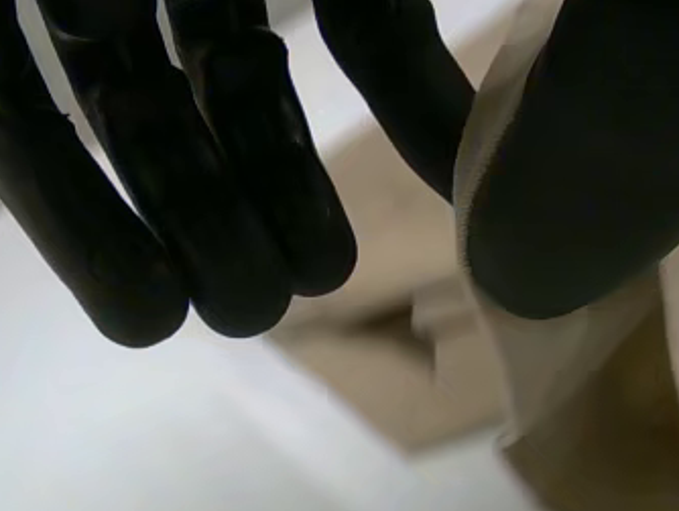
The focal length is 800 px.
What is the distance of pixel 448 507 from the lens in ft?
0.959

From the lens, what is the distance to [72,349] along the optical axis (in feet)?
1.524

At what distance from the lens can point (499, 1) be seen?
645mm

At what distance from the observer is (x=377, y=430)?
1.097ft

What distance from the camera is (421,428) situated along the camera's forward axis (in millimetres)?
326

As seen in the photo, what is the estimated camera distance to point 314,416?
1.162ft

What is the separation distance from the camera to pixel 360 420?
34.2 centimetres

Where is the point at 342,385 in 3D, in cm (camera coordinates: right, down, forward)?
(0.1, 6.0, 36.1)

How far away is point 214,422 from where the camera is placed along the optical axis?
0.372 m

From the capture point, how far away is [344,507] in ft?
1.009

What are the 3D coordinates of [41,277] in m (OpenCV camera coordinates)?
(-0.207, 0.016, 0.552)

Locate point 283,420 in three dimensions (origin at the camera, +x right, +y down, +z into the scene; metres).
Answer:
(-0.025, 0.075, 0.358)
